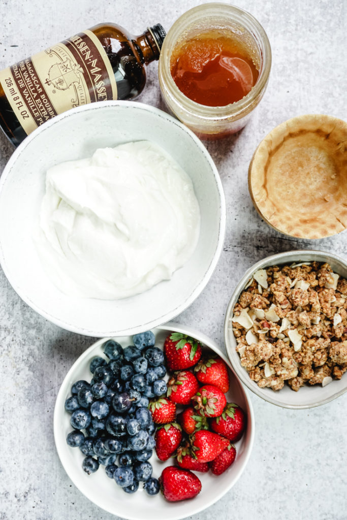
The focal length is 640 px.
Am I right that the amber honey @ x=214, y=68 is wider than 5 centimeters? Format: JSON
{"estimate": true}
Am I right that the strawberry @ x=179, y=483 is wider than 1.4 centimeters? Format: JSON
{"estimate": true}
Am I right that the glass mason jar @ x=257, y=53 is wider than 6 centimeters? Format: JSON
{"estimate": true}
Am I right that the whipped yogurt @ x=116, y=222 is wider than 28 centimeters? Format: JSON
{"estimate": false}
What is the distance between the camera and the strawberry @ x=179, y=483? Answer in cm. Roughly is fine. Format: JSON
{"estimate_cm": 52}
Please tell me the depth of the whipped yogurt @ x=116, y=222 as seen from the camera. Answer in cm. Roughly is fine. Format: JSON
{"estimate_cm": 48}
